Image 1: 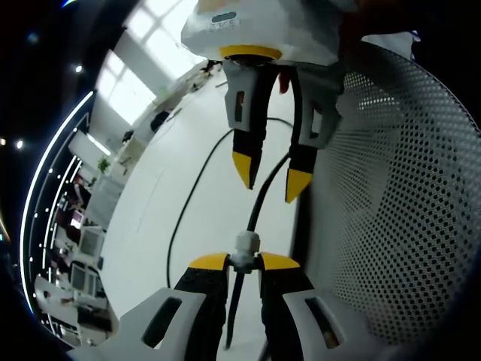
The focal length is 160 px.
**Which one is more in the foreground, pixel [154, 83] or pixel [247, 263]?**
Pixel [247, 263]

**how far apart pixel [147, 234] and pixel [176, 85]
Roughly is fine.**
About 2701 mm

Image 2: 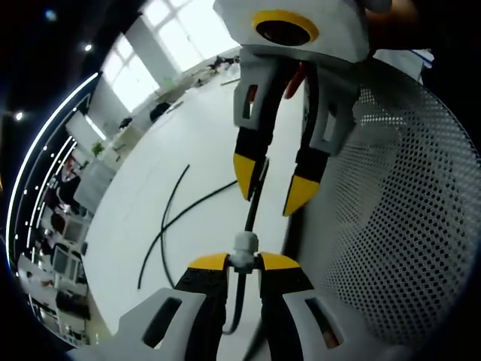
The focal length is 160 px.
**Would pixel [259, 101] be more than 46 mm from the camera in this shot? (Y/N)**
Y

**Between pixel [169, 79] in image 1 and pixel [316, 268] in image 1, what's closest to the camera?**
Pixel [316, 268] in image 1

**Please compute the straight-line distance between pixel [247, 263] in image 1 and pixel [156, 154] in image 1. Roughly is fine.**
About 906 mm

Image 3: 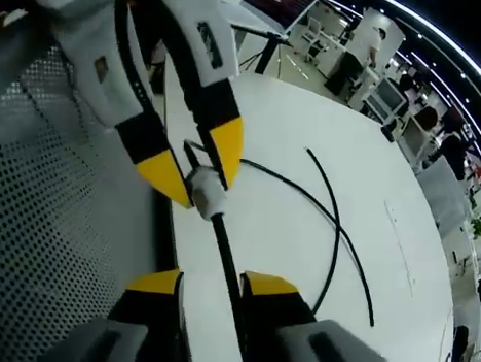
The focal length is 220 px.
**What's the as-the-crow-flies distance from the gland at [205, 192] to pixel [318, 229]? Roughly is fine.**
About 290 mm

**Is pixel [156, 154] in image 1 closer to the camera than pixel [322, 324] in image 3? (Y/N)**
N

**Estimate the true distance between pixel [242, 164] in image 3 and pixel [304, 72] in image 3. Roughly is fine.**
About 3961 mm

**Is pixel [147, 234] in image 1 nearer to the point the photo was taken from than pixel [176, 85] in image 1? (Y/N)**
Y

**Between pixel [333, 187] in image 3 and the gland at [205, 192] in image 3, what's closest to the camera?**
The gland at [205, 192] in image 3

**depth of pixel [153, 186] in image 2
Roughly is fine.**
About 510 mm

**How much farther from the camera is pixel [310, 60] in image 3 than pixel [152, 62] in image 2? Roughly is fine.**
2501 mm

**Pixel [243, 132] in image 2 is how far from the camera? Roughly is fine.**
About 119 mm

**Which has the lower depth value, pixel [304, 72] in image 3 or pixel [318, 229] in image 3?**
Pixel [318, 229] in image 3

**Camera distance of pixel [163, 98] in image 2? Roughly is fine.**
About 2421 mm

